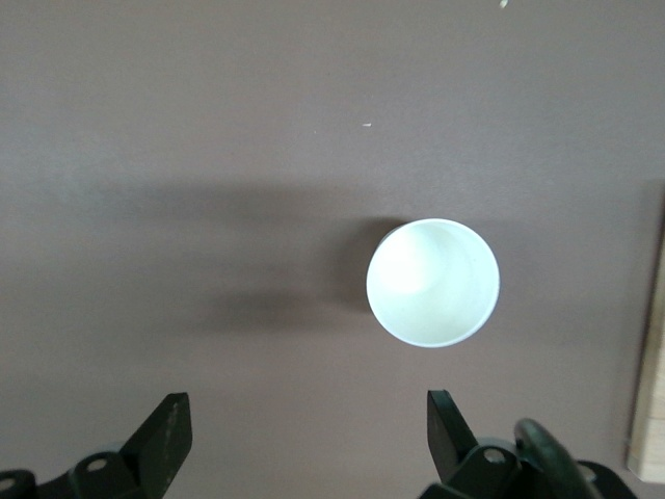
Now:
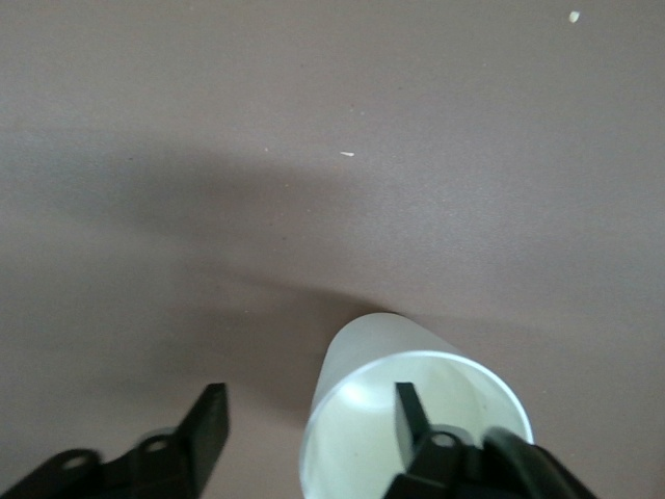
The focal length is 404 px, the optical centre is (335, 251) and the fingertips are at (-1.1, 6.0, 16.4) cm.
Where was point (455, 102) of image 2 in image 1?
[432, 76]
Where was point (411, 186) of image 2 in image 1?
[412, 138]
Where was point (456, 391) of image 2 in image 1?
[452, 255]
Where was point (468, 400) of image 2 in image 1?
[462, 258]
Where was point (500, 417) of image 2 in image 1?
[483, 263]
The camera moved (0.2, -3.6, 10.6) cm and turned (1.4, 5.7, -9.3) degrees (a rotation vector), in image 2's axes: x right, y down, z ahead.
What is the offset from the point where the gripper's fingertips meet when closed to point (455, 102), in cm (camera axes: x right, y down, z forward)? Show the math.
Same point in image 1: (432, 76)
Lens distortion: small
Corrected for the turn = (432, 76) rotated by (-1.4, -5.7, 9.3) degrees = (415, 105)
Disparity in x = 415 − 455 = -40 px
Pixels from centre = 415 − 335 = 80 px
Depth = (focal length × move right − pixels from centre × move ahead) / disparity = (404 × 0.2 − 80 × 10.6) / (-40) = (80.8 − 848) / (-40) = -767.2 / (-40) = 19.2 cm
Right of the camera = (x − centre x) × depth / focal length = (455 − 335) × 19.2 / 404 = 5.7 cm
Down from the camera = (y − centre y) × depth / focal length = (102 − 251) × 19.2 / 404 = -7.1 cm
From the fingertips = (right, down, depth) − fingertips = (5.7, -7.1, 19.2) − (-1.1, 6.0, 16.4) = (6.8, -13.1, 2.8) cm
Between the fingers? no
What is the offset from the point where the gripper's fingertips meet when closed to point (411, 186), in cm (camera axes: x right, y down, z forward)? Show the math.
Same point in image 1: (412, 138)
Lens distortion: small
Corrected for the turn = (412, 138) rotated by (-1.4, -5.7, 9.3) degrees = (387, 161)
Disparity in y = 161 − 186 = -25 px
Pixels from centre = 161 − 251 = -90 px
Depth = (focal length × move down − pixels from centre × move ahead) / disparity = (404 × (-3.6) − (-90) × 10.6) / (-25) = (-1454.4 − (-954)) / (-25) = -500.4 / (-25) = 20.0 cm
Right of the camera = (x − centre x) × depth / focal length = (411 − 335) × 20.0 / 404 = 3.8 cm
Down from the camera = (y − centre y) × depth / focal length = (186 − 251) × 20.0 / 404 = -3.2 cm
From the fingertips = (right, down, depth) − fingertips = (3.8, -3.2, 20.0) − (-1.1, 6.0, 16.4) = (4.9, -9.2, 3.6) cm
Between the fingers? no
